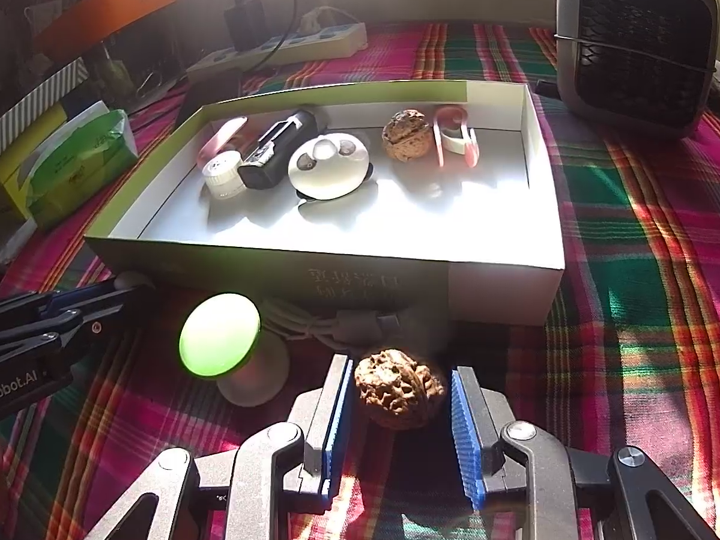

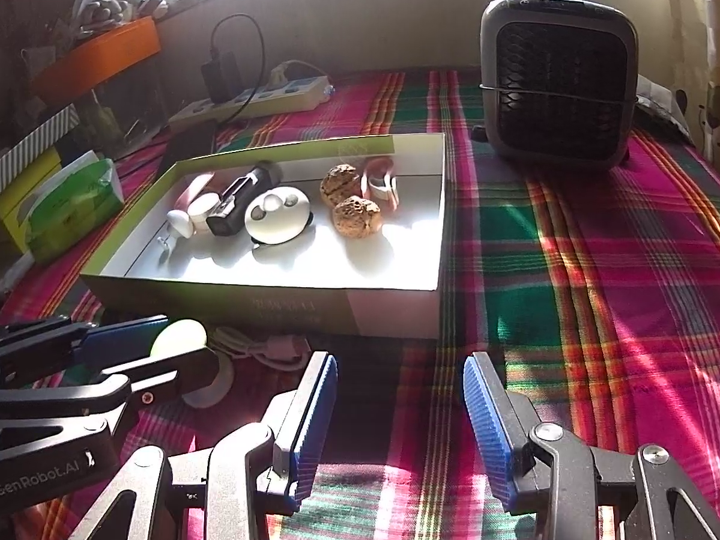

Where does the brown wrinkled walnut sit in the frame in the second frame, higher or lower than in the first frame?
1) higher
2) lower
1)
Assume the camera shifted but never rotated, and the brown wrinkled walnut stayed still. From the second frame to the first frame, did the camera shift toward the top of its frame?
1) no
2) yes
2)
